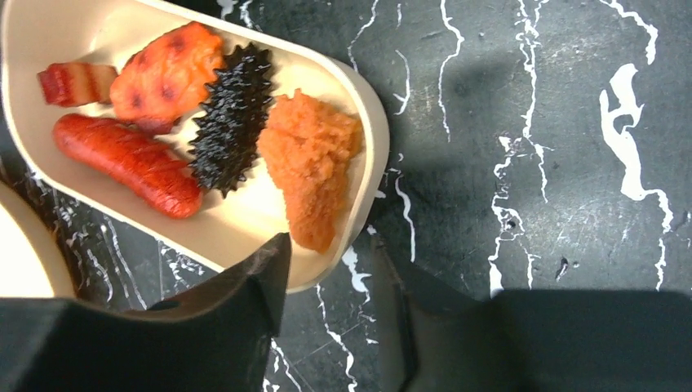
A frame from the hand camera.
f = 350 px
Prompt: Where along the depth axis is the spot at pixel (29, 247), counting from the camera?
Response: Roughly 227mm.

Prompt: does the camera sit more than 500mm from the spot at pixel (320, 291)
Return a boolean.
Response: false

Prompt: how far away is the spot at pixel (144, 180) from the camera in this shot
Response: 174mm, roughly.

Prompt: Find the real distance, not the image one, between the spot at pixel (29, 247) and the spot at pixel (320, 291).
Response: 194mm

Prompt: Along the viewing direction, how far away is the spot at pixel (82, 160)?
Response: It's about 184mm away.

